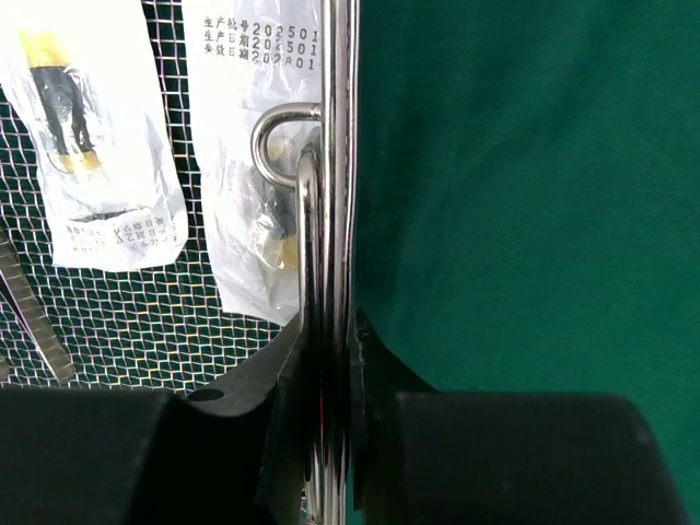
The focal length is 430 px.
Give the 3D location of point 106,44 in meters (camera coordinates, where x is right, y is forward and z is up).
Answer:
(-0.074, 0.129, 0.069)

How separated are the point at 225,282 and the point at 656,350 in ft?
0.555

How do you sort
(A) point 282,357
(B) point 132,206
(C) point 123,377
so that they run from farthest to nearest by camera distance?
(C) point 123,377 > (B) point 132,206 > (A) point 282,357

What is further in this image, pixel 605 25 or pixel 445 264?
pixel 445 264

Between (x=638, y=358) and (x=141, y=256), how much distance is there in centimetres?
19.5

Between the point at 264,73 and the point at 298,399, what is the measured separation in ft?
0.319

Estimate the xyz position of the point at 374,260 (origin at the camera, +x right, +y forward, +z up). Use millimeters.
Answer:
(9, 159, 3)

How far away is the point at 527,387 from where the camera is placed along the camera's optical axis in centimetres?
17.9

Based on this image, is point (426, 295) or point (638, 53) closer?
point (638, 53)

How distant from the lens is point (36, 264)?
0.170 metres

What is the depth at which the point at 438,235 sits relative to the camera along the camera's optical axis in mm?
153

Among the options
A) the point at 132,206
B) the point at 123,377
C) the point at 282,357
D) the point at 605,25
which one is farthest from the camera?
the point at 123,377

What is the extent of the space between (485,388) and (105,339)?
0.543ft

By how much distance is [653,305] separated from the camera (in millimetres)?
158

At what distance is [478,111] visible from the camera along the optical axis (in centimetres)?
13.5

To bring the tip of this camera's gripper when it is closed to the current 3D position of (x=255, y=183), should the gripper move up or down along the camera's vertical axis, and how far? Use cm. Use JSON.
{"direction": "up", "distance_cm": 4.5}

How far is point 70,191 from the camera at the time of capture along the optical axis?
0.148m

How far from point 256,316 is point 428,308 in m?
0.066

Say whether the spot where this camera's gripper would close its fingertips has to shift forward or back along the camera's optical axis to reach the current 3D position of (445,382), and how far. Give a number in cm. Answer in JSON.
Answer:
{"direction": "forward", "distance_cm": 3.1}

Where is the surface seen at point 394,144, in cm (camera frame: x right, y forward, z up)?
(1.4, 14.0, 4.1)

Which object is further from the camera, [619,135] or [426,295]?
[426,295]

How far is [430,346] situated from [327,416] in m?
0.071

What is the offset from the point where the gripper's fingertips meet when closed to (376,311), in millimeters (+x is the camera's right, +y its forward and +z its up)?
(17, 18, 0)

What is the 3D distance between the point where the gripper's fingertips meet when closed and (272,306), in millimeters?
25

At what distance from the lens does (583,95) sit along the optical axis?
13.1 cm

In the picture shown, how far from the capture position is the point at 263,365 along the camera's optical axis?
0.296ft

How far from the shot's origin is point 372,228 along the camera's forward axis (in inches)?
6.02
